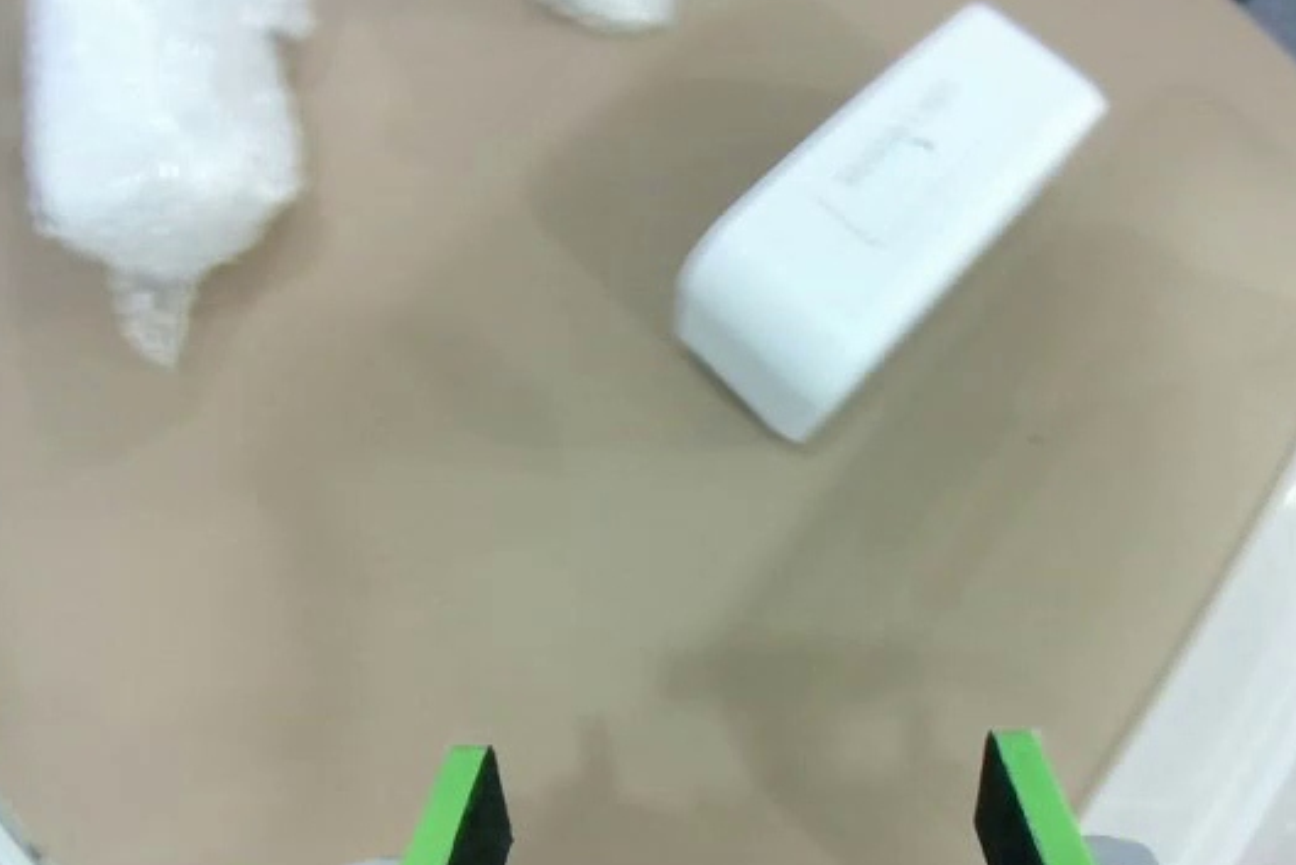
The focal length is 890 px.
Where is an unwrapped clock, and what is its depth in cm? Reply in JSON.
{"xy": [888, 216], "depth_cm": 21.0}
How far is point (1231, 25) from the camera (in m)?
0.323
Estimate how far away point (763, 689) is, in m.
0.264
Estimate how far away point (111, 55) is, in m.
0.182
